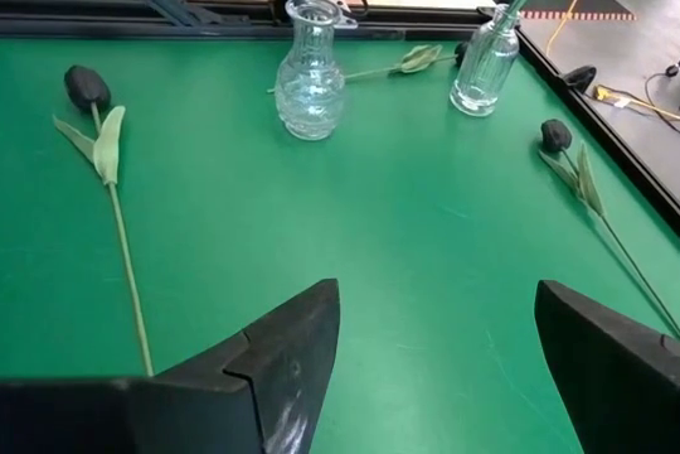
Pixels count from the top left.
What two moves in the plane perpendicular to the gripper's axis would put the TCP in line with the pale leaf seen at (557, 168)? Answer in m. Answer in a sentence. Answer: To center the pale leaf seen at (557, 168) on the tool axis, the gripper moves 0.18 m right and 0.05 m down.
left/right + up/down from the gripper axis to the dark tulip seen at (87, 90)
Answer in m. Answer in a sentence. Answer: The alignment correction needed for the dark tulip seen at (87, 90) in the gripper frame is 0.32 m left and 0.04 m up.
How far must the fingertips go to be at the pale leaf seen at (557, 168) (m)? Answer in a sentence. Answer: The distance from the fingertips to the pale leaf seen at (557, 168) is 0.45 m.
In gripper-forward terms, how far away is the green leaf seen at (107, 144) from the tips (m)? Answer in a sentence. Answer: To be level with the green leaf seen at (107, 144), the gripper must still advance 0.28 m.
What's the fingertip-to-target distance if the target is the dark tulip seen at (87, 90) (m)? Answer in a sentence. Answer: The distance separating the dark tulip seen at (87, 90) from the fingertips is 0.45 m.
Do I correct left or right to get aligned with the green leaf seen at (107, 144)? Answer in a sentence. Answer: Relative to the gripper, the green leaf seen at (107, 144) is on the left.
